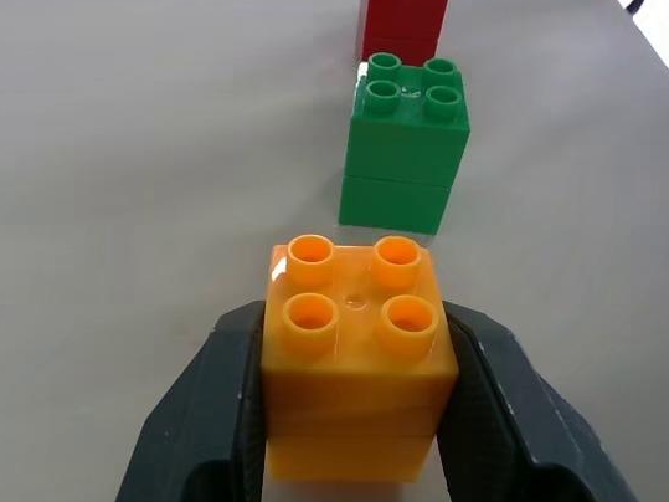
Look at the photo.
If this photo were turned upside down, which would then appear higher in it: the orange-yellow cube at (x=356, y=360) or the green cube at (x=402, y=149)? the orange-yellow cube
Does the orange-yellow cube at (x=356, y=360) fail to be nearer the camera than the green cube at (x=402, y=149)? no
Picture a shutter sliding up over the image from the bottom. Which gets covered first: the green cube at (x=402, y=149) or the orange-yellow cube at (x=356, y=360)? the orange-yellow cube
